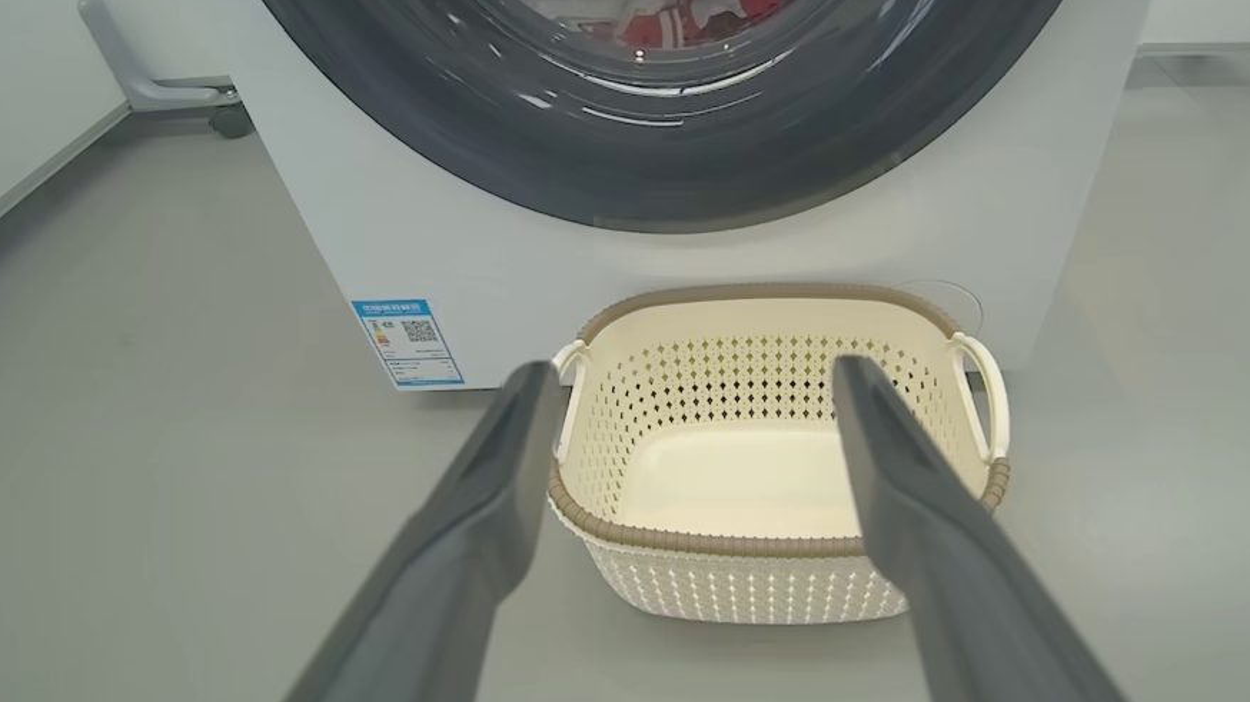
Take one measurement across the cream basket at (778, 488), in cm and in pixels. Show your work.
True size ≈ 23.8 cm
Edges: (778, 286), (778, 624)
Size in the image = 624 − 286 = 338 px
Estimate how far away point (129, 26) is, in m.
1.055
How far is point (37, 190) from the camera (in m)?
1.028
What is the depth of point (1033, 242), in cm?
51.4
